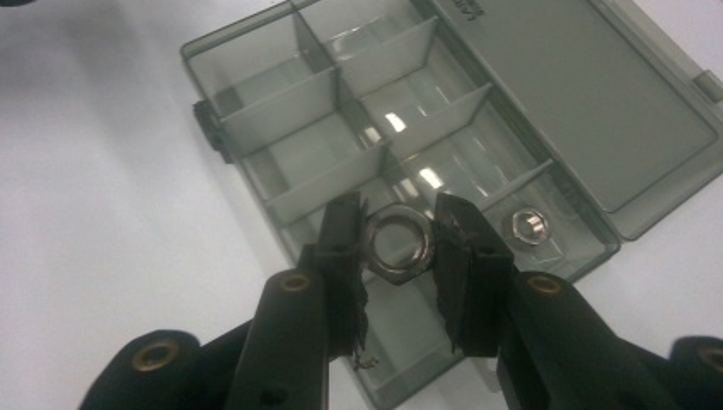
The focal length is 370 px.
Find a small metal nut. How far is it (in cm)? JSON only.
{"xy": [531, 228], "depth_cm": 20.1}
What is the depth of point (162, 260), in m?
0.20
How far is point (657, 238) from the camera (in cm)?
20.6
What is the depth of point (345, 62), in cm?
18.8
